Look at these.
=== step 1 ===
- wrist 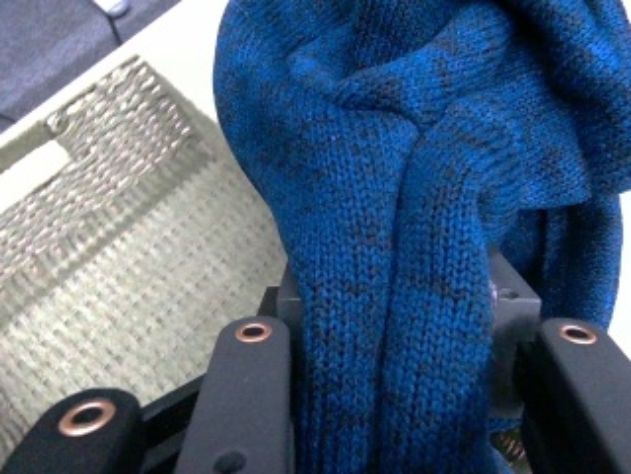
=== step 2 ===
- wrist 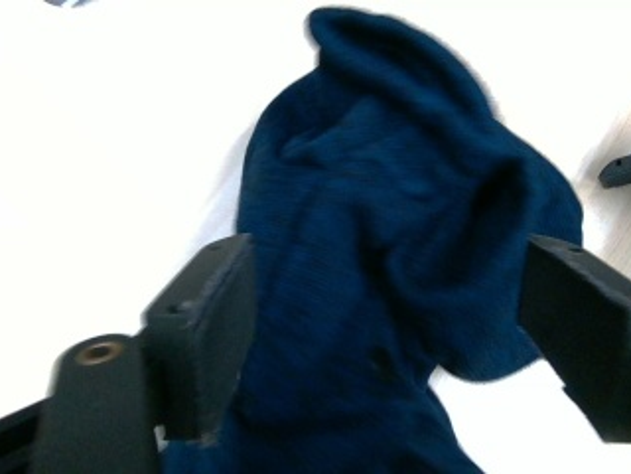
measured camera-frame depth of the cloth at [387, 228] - 21.2 cm
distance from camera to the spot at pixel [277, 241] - 21.2 cm
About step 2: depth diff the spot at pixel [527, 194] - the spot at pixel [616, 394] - 13.1 cm
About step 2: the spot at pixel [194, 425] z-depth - 7.2 cm
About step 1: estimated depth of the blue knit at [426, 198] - 7.3 cm
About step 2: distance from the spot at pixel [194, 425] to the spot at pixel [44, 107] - 25.0 cm
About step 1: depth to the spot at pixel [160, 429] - 6.7 cm
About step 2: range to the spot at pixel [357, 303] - 21.0 cm
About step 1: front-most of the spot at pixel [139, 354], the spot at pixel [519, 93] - the spot at pixel [519, 93]
